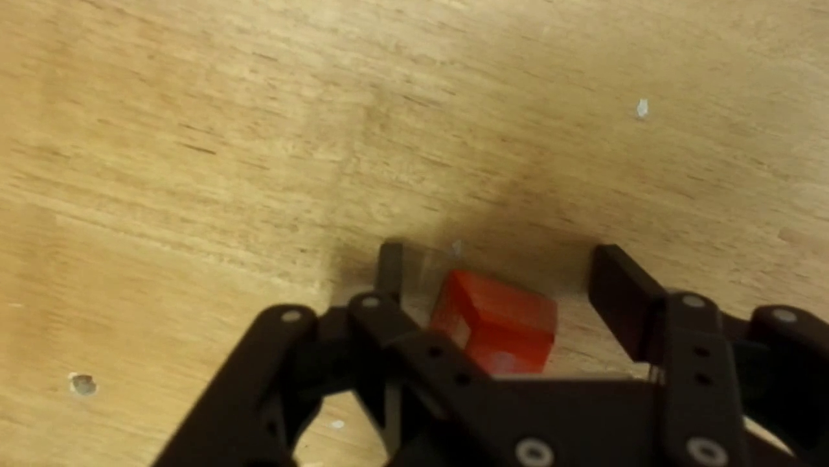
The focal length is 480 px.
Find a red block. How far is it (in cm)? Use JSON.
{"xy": [496, 318], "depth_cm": 14.1}
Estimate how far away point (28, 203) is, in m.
0.167
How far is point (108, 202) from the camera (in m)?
0.165
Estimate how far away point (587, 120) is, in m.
0.150
